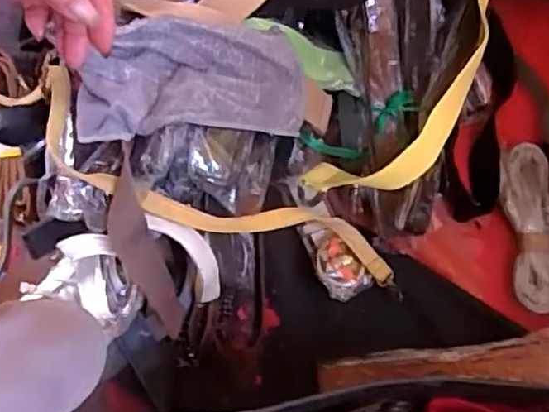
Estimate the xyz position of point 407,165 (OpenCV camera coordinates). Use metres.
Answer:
(0.123, -0.038, 0.572)

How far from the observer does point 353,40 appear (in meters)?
0.584

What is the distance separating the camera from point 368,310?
2.192 ft

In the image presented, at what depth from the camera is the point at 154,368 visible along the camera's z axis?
23.34 inches

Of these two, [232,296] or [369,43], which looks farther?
[232,296]

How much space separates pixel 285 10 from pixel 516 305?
1.235 ft

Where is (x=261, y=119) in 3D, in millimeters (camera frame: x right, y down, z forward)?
(-11, -74, 526)

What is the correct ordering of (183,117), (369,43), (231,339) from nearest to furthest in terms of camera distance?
(183,117)
(369,43)
(231,339)

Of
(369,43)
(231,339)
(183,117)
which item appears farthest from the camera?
(231,339)

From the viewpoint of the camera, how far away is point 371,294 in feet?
2.194

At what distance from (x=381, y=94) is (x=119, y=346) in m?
0.342

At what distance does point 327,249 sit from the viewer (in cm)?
62.0

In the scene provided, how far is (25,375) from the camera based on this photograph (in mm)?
310

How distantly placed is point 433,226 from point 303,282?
14.9 cm

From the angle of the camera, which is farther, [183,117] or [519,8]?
[519,8]

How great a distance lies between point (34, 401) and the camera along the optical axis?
31.5 cm

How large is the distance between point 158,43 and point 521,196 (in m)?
0.403

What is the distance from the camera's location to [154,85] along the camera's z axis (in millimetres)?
527

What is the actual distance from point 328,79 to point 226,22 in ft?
0.415

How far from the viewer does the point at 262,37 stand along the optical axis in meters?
0.534

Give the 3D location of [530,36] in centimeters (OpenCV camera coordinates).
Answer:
(28.7, -19.0, 68.2)

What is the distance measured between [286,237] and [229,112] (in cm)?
17.5
